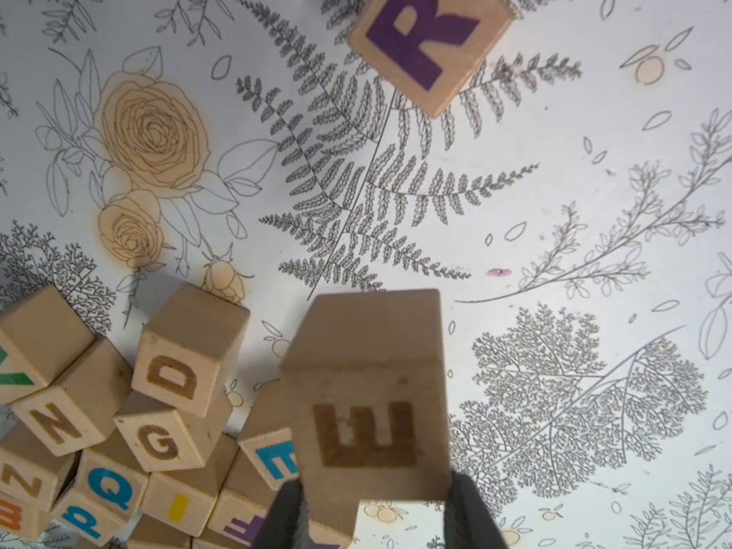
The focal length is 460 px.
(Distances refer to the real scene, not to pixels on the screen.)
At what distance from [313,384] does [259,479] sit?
0.15 meters

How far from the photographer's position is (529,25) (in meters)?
0.13

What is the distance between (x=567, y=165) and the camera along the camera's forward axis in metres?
0.14

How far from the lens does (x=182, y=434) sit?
0.609ft

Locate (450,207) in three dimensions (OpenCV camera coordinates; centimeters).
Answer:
(2.9, -2.2, 15.6)

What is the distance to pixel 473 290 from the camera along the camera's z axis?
0.17 m

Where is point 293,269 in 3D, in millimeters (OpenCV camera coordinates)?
(-28, -2, 177)

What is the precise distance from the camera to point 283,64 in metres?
0.14

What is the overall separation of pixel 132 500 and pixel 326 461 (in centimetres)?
16.4

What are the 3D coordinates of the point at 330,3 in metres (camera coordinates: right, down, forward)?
(-0.011, -0.075, 0.132)

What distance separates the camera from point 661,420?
0.603ft

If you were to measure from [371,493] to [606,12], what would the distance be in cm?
12.9

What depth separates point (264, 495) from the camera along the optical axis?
205mm

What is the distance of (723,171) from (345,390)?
0.439 ft

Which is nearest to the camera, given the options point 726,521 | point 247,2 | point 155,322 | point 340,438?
point 340,438

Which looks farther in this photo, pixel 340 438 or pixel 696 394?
pixel 696 394

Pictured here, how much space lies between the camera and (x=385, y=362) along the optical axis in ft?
0.27

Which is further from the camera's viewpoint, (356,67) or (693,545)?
(693,545)

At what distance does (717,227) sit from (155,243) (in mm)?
198

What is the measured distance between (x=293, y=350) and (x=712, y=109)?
13.5cm

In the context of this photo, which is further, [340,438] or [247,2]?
[247,2]

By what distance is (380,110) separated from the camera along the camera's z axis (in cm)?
14.4

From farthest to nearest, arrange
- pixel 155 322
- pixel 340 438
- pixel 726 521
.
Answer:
pixel 726 521 > pixel 155 322 > pixel 340 438
